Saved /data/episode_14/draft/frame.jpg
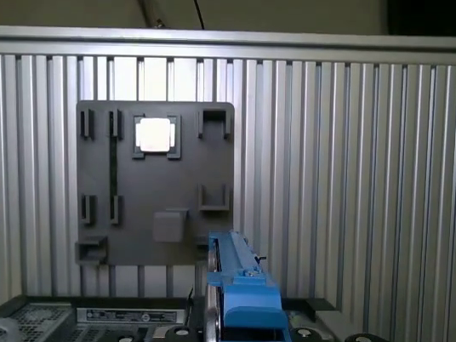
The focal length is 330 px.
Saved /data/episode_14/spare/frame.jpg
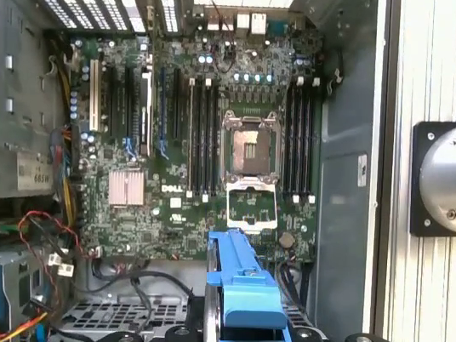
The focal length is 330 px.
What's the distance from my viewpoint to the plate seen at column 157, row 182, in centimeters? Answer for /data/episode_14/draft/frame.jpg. The camera is separated from the plate seen at column 157, row 182 by 44.1 centimeters.
